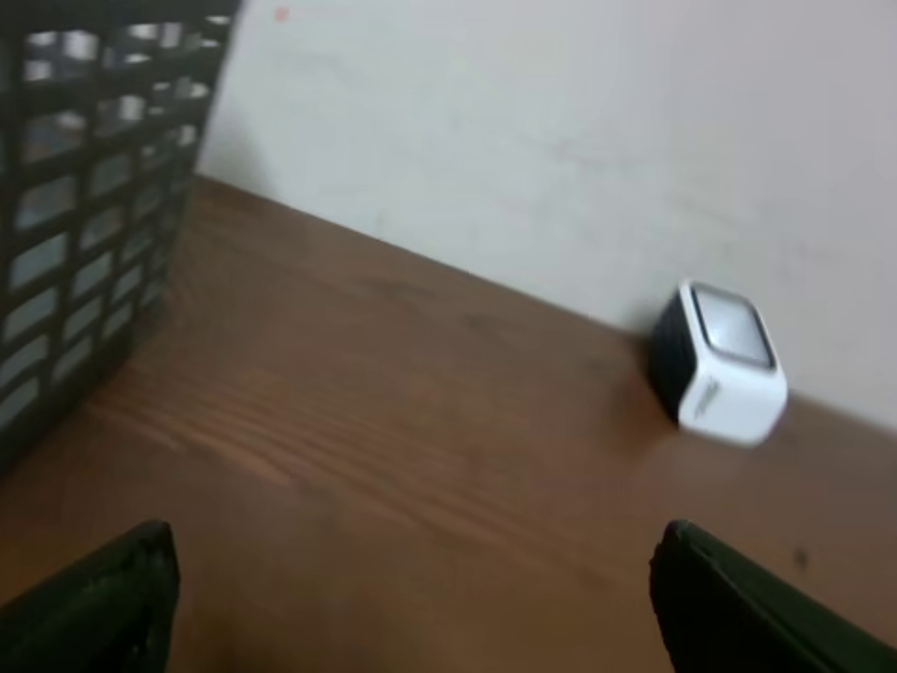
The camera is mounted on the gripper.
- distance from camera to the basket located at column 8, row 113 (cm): 15.8
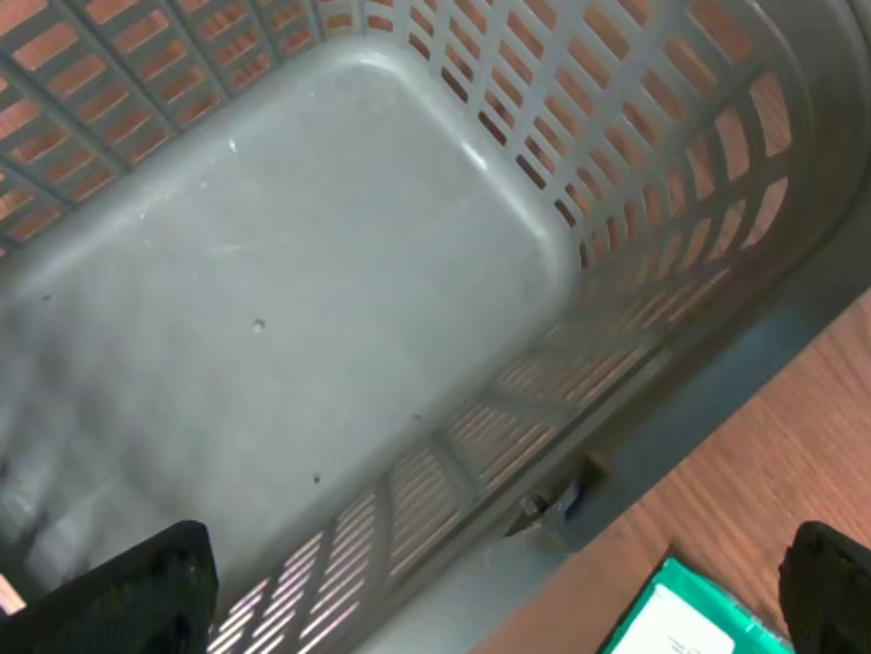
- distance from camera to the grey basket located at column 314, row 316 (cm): 40.1
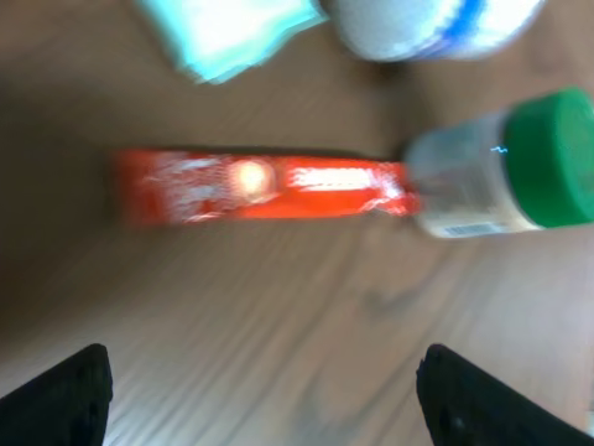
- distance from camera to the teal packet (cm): 16.1
